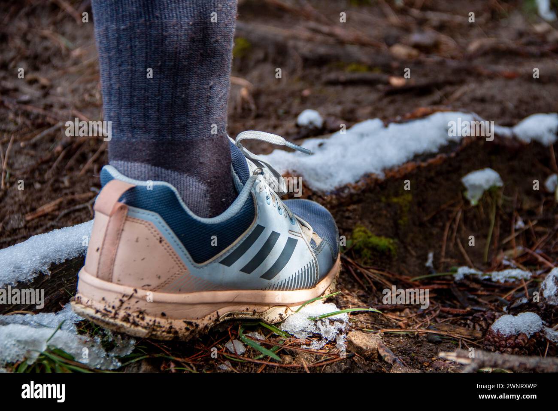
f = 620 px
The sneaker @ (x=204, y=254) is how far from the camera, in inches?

18.0 inches.

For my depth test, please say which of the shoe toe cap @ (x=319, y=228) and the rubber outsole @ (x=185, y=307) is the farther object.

The shoe toe cap.

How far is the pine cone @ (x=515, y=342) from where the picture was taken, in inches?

19.9 inches.

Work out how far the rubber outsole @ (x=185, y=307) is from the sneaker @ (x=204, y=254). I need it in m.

0.041 metres.

